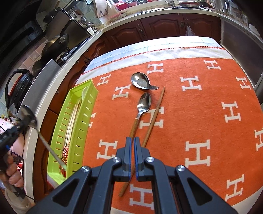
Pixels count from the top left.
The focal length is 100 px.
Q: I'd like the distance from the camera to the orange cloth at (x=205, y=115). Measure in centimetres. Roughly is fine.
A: 15 centimetres
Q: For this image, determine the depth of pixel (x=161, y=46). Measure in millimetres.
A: 310 millimetres
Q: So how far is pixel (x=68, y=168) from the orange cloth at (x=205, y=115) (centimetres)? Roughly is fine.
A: 29 centimetres
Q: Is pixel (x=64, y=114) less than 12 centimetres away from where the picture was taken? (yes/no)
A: No
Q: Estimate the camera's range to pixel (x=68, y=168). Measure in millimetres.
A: 155 millimetres
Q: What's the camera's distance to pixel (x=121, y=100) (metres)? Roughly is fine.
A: 0.24 metres
